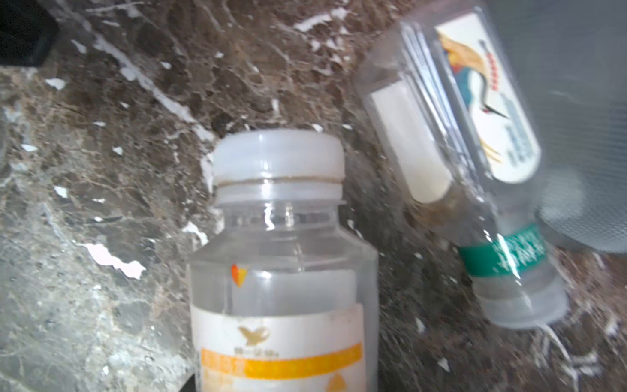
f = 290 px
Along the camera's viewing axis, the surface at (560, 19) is 0.166 m out.
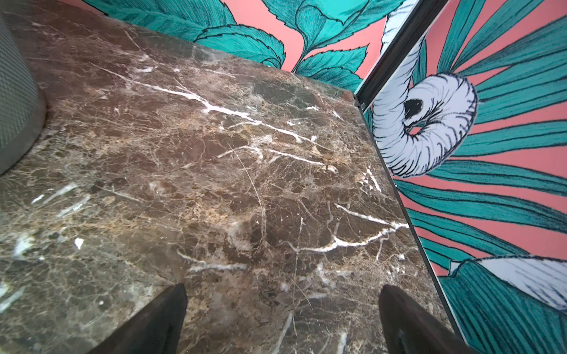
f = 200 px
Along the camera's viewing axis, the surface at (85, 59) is 0.245 m out.
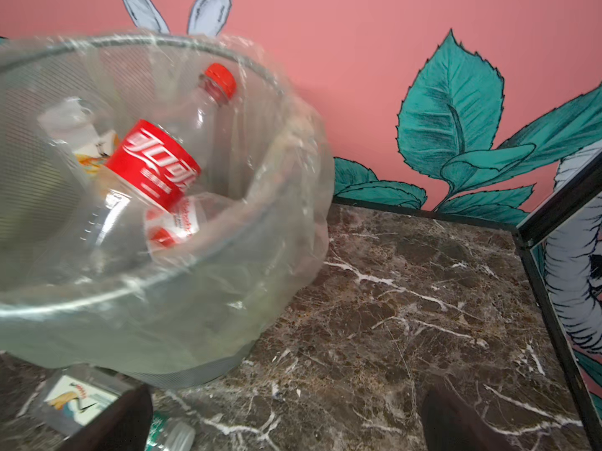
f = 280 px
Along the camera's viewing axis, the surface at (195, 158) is 0.241 m out.
